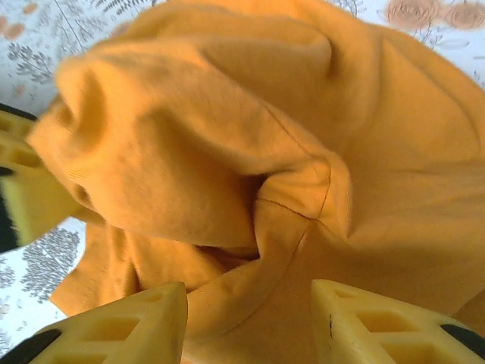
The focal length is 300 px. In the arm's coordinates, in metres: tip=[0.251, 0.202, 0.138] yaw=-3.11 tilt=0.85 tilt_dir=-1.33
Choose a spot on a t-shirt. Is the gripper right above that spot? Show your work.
T-shirt: pixel (228, 129)
Spot straight below the gripper: (267, 296)
Offset right in the image ≈ 0.000 m
Offset up in the image ≈ 0.048 m
Image right, in the arm's axes = (cos(yaw), sin(yaw)) = (cos(-3.11), sin(-3.11)) = (-1.000, -0.032)
Image up, in the arm's axes = (-sin(yaw), cos(yaw)) = (0.032, -1.000)
Move = offset right × image right + offset up × image up = 0.000 × (-1.000, -0.032) + 0.048 × (0.032, -1.000) = (0.002, -0.048) m
Target = tip + move = (0.251, 0.202) + (0.002, -0.048) = (0.253, 0.154) m
Distance to move = √(0.002² + (-0.048)²) = 0.048 m
Lined up (within 0.02 m)? 0.048 ≥ 0.02, so no
